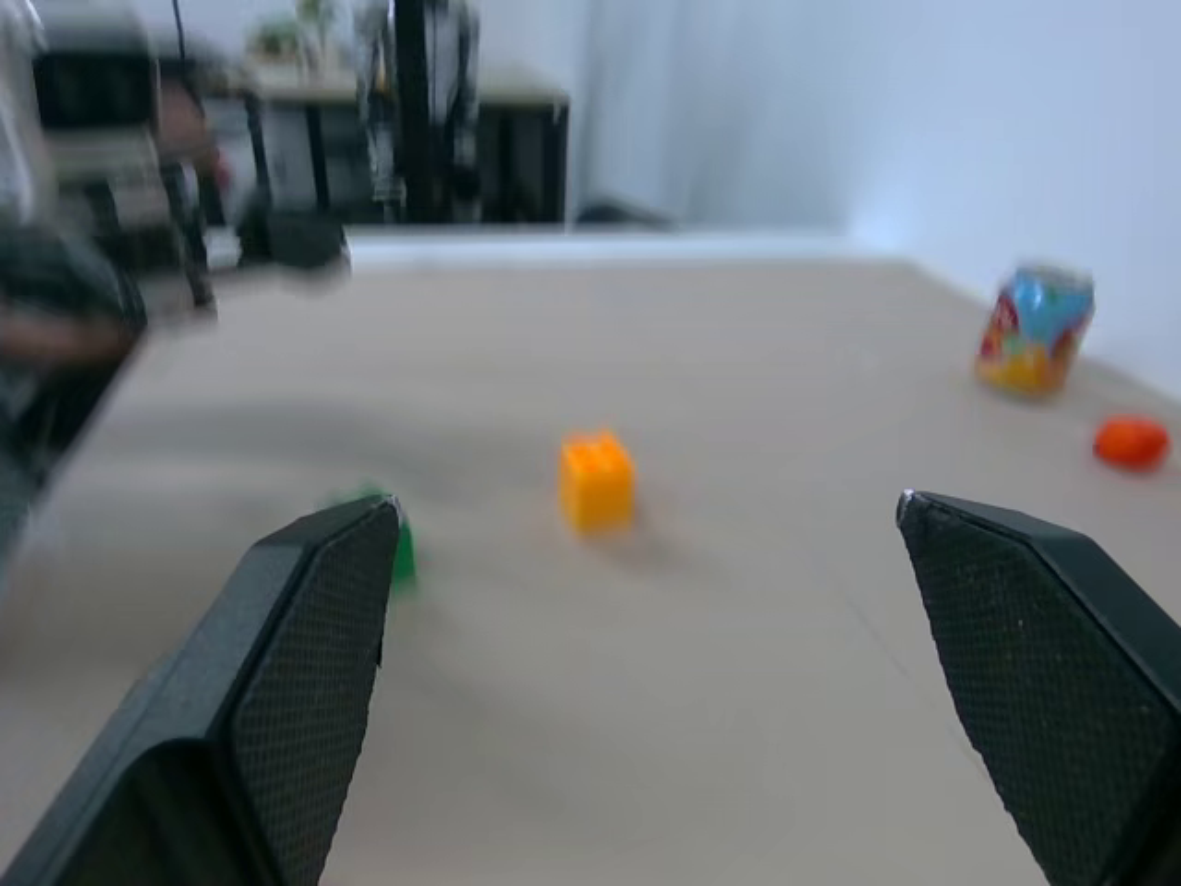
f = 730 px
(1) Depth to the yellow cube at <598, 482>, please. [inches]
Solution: 13.5
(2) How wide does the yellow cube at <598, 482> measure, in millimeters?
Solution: 38
